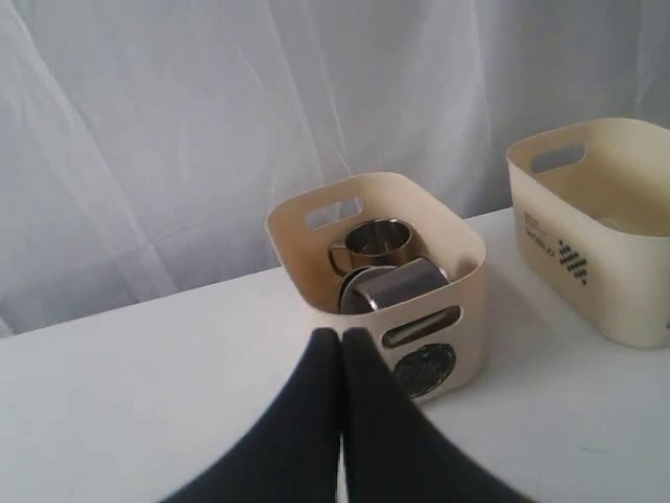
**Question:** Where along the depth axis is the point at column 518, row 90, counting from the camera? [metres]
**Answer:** 0.746 m

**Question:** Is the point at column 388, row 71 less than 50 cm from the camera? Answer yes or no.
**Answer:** No

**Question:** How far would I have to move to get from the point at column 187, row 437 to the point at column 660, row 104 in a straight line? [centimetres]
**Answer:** 80.0 cm

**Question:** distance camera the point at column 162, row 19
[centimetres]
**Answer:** 62.2 cm

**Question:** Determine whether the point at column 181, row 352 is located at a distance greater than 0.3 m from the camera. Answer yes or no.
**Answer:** Yes

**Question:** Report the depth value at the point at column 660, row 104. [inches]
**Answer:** 31.0 in

